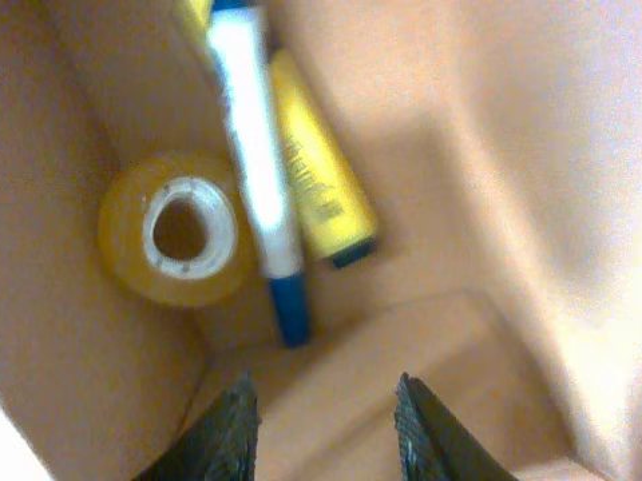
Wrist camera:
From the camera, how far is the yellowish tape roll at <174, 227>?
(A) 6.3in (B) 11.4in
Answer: A
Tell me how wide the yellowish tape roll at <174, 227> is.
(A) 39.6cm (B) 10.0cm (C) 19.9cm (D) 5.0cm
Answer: D
